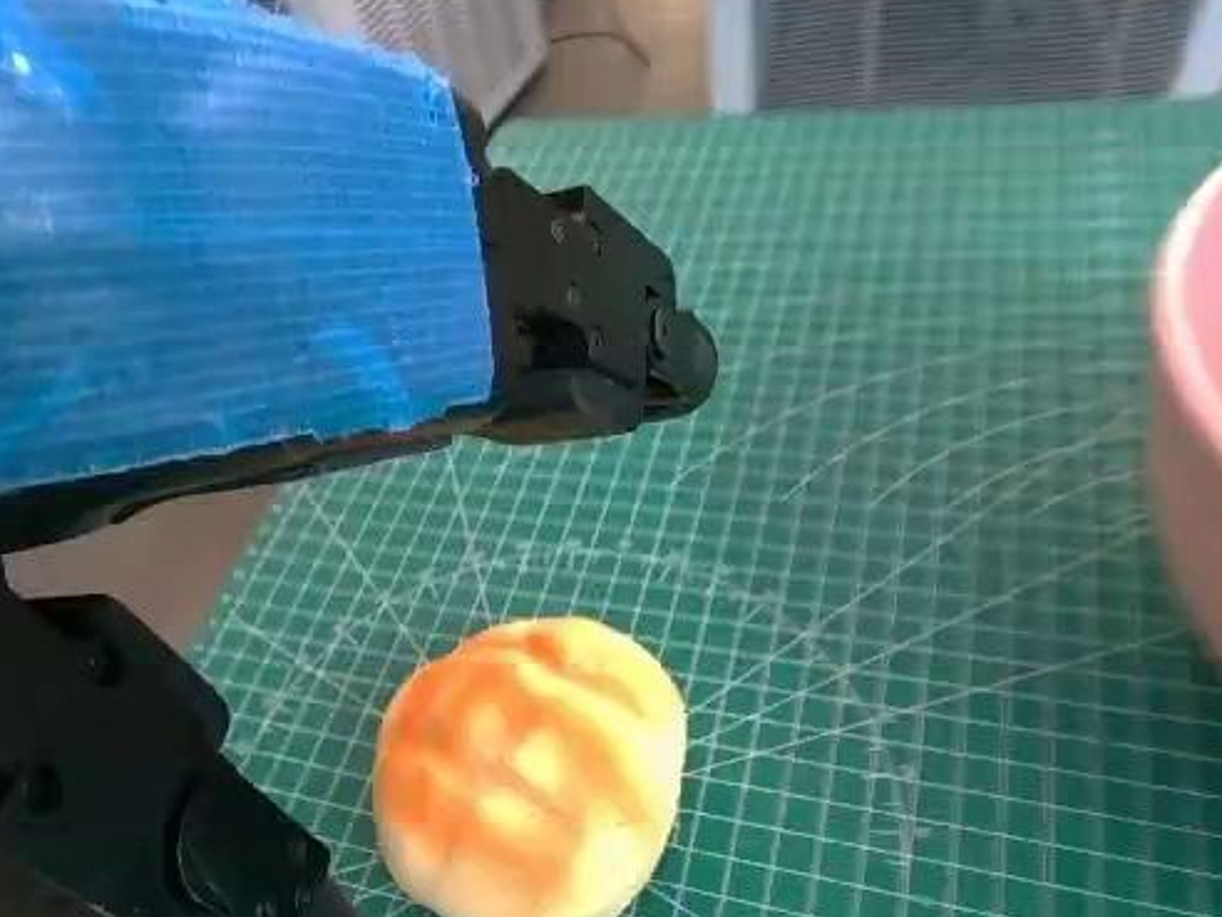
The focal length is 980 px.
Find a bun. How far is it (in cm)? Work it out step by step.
Position in the image: (530, 776)
Opposite edges: (373, 781), (681, 781)
Span in the image = 681 − 373 = 308 px
Physical span ≈ 7.0 cm
Distance from the camera = focal length × physical span ÷ span in the image = 980 × 7.0 ÷ 308 = 22.3 cm
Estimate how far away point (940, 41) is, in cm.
134.0
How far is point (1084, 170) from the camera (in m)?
0.365
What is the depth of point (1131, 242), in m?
0.336
